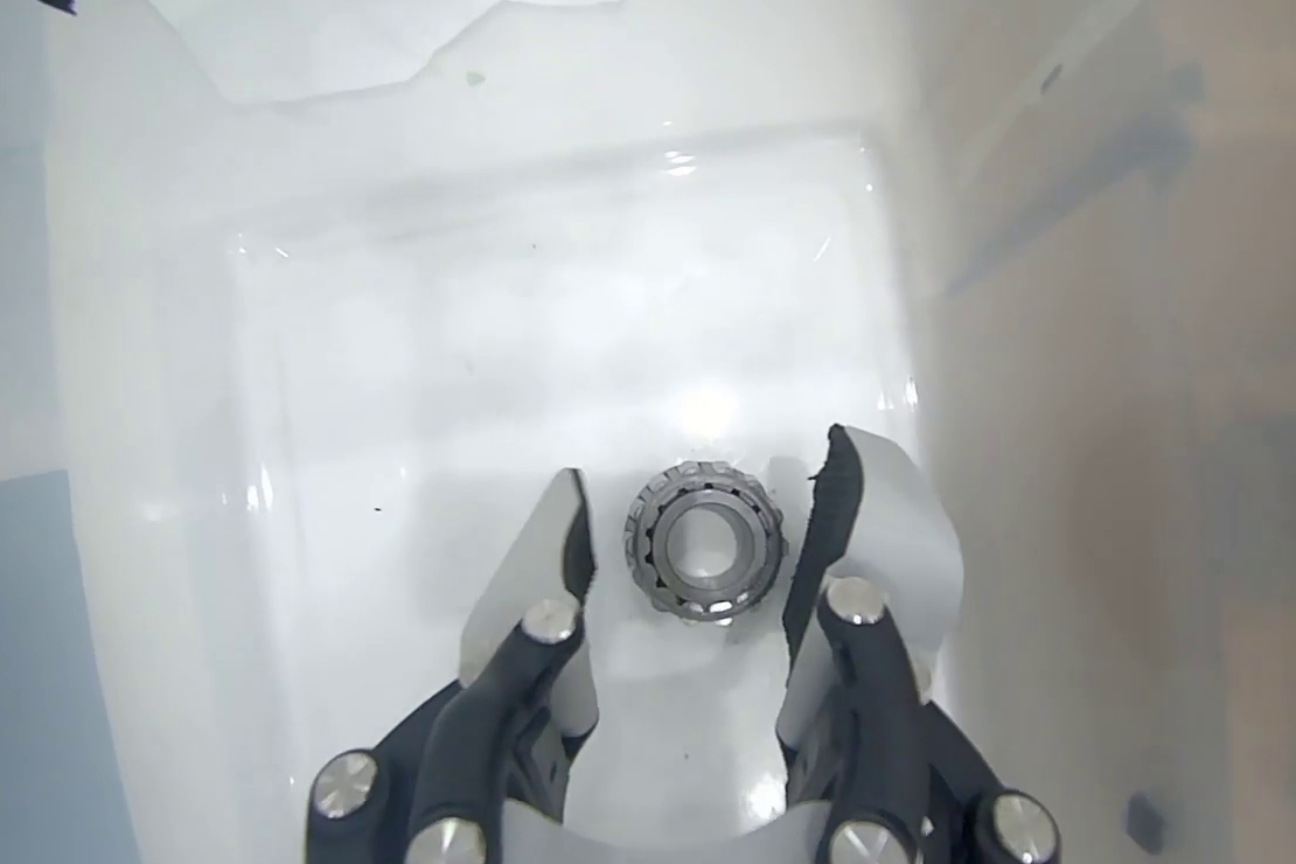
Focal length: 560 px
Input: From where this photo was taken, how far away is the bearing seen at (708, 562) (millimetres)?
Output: 127 mm
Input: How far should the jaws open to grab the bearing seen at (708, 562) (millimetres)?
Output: 35 mm
